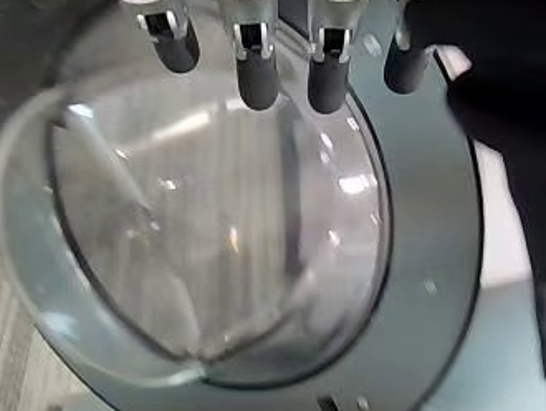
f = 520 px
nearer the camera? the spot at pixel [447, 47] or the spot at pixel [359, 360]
spot at pixel [447, 47]

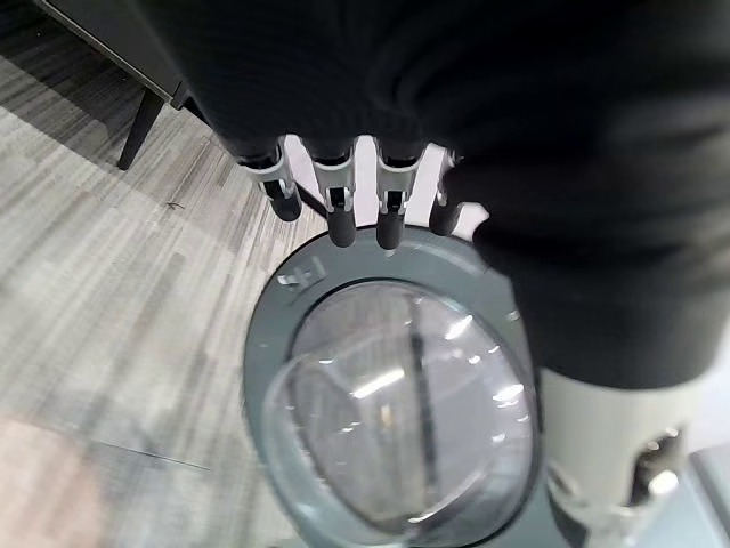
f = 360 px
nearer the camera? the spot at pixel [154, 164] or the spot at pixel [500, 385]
spot at pixel [500, 385]

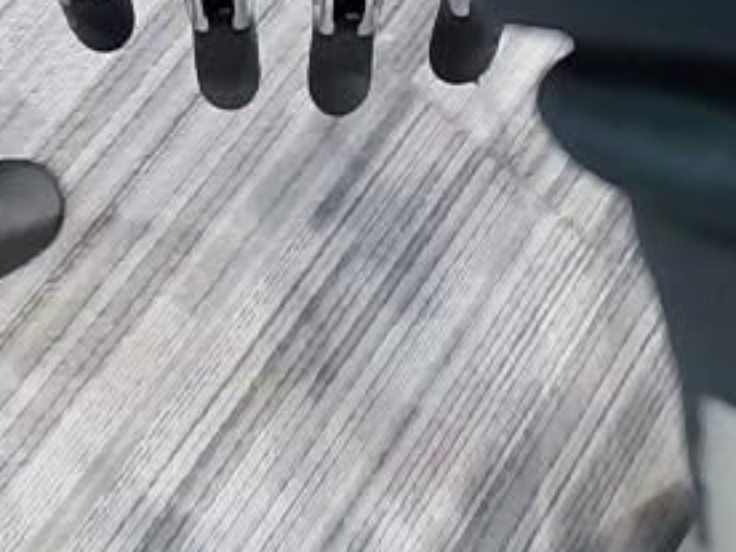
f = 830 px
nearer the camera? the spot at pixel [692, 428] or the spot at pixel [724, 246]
spot at pixel [724, 246]

